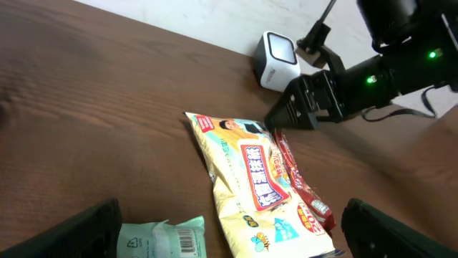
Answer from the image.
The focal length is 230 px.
> Starting from the current fingertip position, how should the arm move in the gripper frame to reach the red packet at (322, 211)? Roughly is fine. Use a full sentence.
To touch the red packet at (322, 211), the robot must shift its gripper 0.11m right, 0.14m down and 0.13m forward.
> how far is the hand from the barcode at the finger tips
Roughly is fine. Use a full sentence.
Measured from the fingertips, the barcode is 0.13m away.
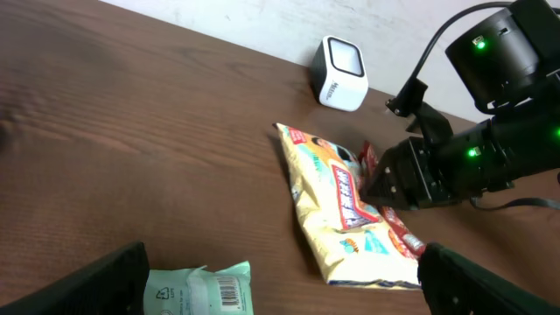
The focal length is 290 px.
> Starting from the current fingertip position, how should the arm move in the gripper frame to reach the pale green packet? Roughly is fine. Use a full sentence.
To touch the pale green packet, the robot must shift its gripper 0.06m left, 0.09m down and 0.06m forward.
> how far is the hand from the barcode at the finger tips
Roughly is fine. Use a full sentence.
Measured from the fingertips, the barcode is 0.13m away.
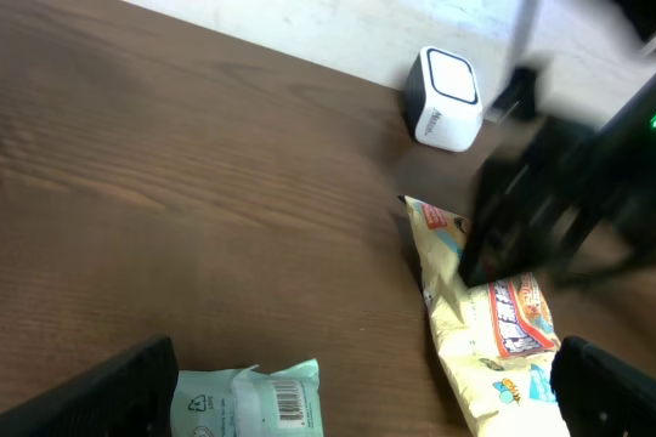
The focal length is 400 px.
> Starting from the current fingertip position, how should the arm move in the gripper frame to reach the barcode? Roughly is fine. Use a full sentence.
To touch the barcode, the robot must shift its gripper 0.04m left, 0.10m down and 0.08m forward.
> how far is the hand from the pale green packet at the finger tips
Roughly is fine. Use a full sentence.
Measured from the fingertips, the pale green packet is 0.13m away.
